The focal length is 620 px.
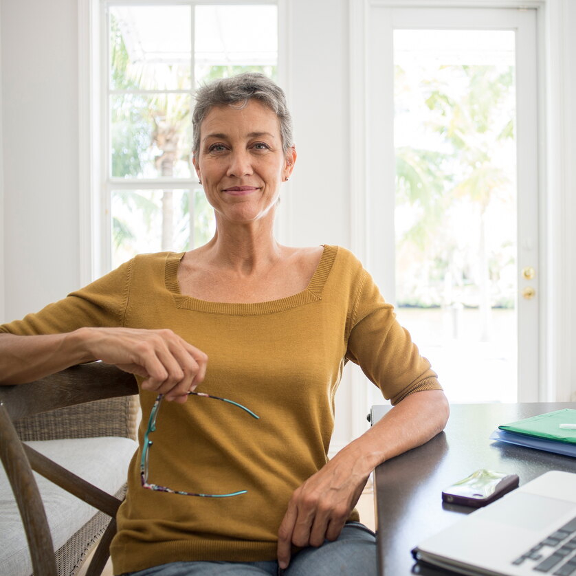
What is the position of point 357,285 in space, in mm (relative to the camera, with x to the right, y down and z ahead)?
(143, -5, 1286)

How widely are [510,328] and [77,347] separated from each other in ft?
9.07

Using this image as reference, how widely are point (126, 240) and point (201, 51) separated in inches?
41.9

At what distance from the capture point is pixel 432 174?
333cm

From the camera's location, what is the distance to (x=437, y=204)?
3.34 metres

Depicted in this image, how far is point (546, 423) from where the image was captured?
3.50 ft

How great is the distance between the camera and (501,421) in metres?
1.19

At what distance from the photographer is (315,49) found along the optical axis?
3160 millimetres

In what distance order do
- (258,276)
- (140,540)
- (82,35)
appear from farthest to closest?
(82,35) → (258,276) → (140,540)

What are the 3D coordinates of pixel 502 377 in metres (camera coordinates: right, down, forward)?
(1.15, 0.48, 3.35)

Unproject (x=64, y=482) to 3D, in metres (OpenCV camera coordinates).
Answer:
(-0.37, 0.32, 1.04)

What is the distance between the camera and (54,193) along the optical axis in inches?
125

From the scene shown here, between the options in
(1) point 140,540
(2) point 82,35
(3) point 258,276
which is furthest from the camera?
(2) point 82,35

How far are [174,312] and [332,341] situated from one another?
311 mm

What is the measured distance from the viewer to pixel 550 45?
10.4 feet

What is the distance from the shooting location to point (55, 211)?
318 cm

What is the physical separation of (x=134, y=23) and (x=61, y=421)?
6.96ft

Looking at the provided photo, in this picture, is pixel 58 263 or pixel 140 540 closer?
pixel 140 540

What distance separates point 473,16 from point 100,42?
76.2 inches

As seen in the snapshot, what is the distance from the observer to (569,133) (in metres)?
3.15

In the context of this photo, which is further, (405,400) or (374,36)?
(374,36)

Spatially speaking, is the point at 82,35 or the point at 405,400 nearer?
the point at 405,400

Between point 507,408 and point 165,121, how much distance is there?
8.35 feet
